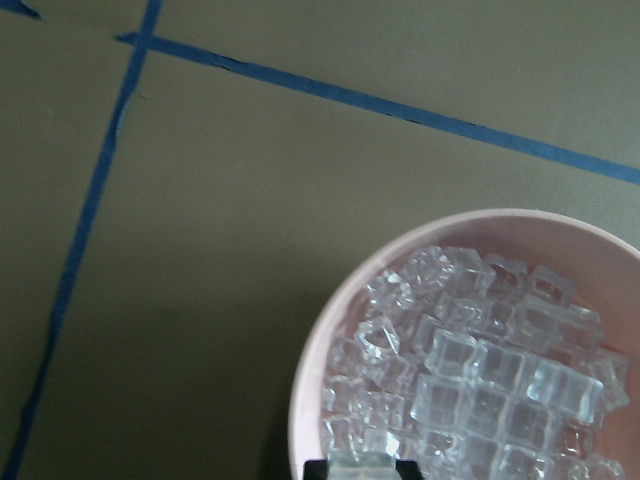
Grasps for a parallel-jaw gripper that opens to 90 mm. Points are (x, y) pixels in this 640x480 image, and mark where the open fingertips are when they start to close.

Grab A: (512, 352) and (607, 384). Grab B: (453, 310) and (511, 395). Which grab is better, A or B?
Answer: A

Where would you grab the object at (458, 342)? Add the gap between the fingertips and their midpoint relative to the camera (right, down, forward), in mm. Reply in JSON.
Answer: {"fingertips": [[527, 338], [588, 427]], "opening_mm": 54, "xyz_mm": [125, 76, 243]}

